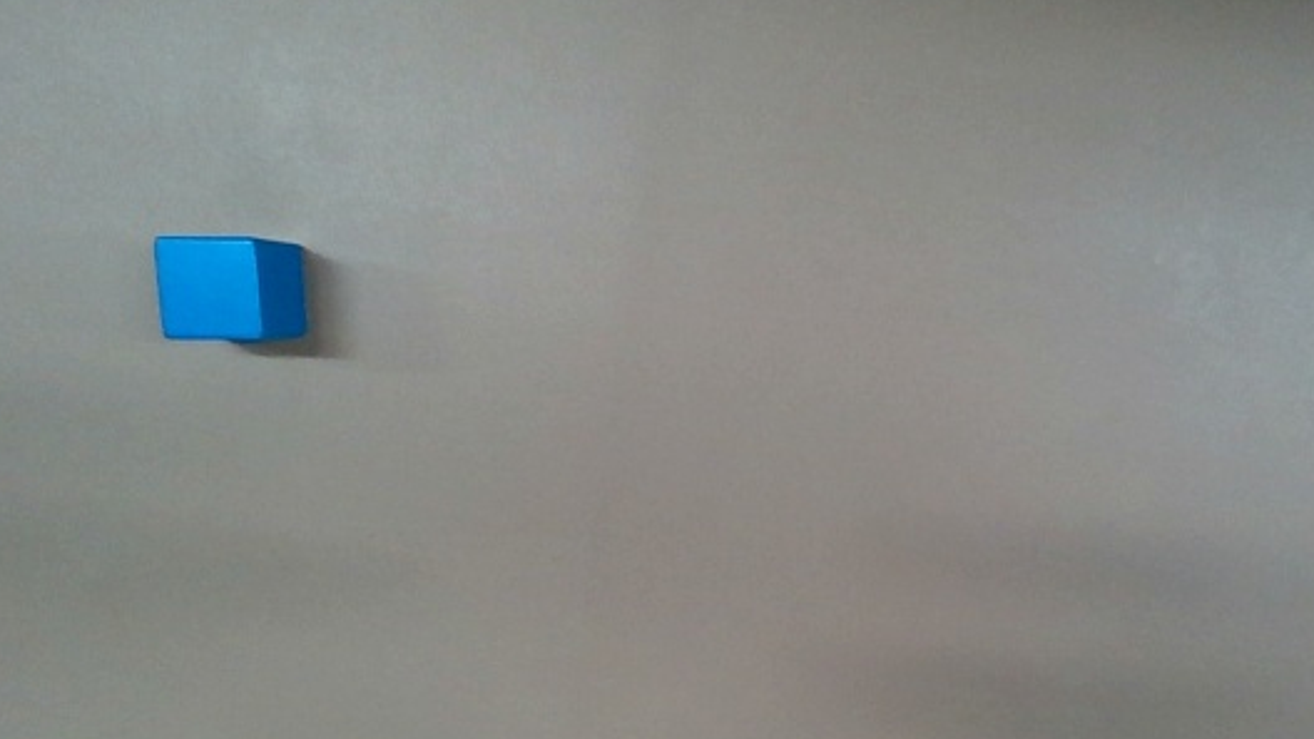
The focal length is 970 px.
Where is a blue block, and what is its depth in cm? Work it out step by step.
Position in the image: (230, 287)
Edge pixels: (231, 237), (231, 342)
Size in the image = 342 − 237 = 105 px
Actual size ≈ 5.0 cm
Depth = focal length × actual size / size in the image = 970 × 5.0 / 105 = 46.2 cm
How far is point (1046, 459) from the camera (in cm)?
53.2
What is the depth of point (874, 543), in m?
0.54
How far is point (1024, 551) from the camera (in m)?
0.54
